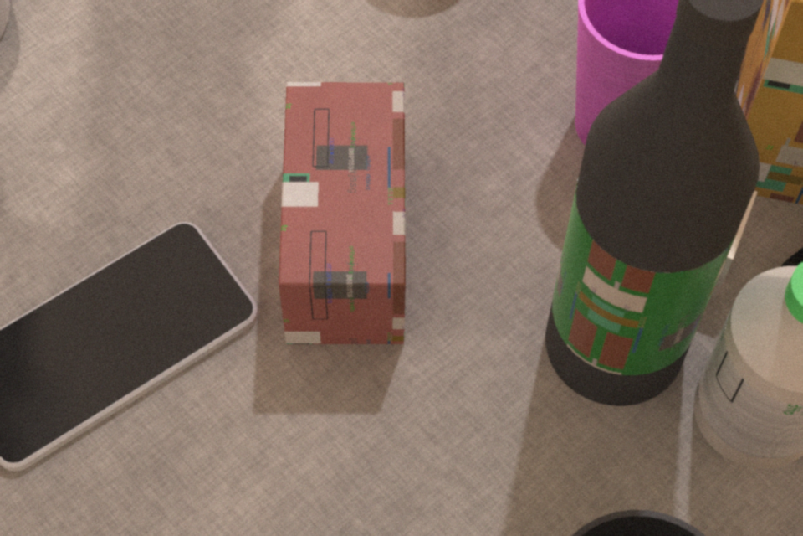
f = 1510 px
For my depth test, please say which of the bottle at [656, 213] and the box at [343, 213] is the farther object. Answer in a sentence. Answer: Of the two, the bottle at [656, 213] and the box at [343, 213], the farther is the box.
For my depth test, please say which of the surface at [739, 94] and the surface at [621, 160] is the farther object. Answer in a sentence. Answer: Of the two, the surface at [739, 94] and the surface at [621, 160], the farther is the surface at [739, 94].
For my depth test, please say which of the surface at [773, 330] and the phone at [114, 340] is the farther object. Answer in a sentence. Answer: Of the two, the surface at [773, 330] and the phone at [114, 340], the farther is the phone at [114, 340].
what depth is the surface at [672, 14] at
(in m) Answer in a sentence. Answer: In camera coordinates, the surface at [672, 14] has a depth of 0.832 metres.
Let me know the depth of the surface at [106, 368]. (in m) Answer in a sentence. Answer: In this image, the depth of the surface at [106, 368] is roughly 0.802 metres.
